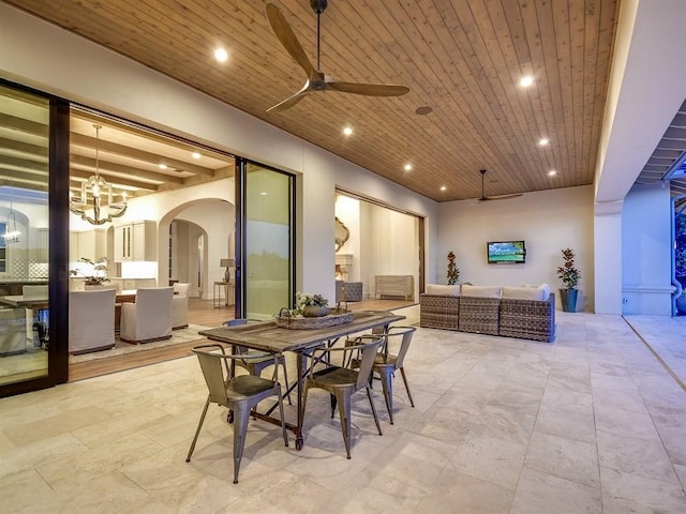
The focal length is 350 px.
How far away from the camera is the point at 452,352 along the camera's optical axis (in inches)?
187

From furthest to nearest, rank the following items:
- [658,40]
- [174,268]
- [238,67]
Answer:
[174,268] → [238,67] → [658,40]

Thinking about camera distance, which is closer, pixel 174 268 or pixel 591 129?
pixel 591 129

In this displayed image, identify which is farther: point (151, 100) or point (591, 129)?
point (591, 129)

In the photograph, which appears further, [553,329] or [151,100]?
[553,329]

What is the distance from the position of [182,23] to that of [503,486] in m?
4.17

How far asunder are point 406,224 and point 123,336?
28.3ft

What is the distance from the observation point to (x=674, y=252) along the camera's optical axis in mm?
8203

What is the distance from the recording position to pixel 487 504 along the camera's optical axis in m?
1.75

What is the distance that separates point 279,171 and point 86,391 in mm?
3890

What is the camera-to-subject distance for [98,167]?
22.3ft

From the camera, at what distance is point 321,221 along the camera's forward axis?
20.4ft

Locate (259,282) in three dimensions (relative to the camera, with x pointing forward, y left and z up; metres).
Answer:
(5.43, 1.29, -0.39)

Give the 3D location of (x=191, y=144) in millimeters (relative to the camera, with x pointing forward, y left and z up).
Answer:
(4500, 1952, 1455)

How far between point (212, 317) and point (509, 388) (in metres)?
6.27

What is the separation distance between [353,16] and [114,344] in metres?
4.95

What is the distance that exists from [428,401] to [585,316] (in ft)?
22.9

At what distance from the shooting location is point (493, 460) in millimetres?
2148

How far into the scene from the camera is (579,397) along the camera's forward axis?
316 centimetres

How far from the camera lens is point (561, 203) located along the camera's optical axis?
9617mm

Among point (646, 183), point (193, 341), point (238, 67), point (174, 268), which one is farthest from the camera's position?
point (174, 268)

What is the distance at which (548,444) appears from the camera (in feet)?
7.67

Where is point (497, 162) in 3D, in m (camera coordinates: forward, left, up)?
(7.20, -3.19, 1.95)
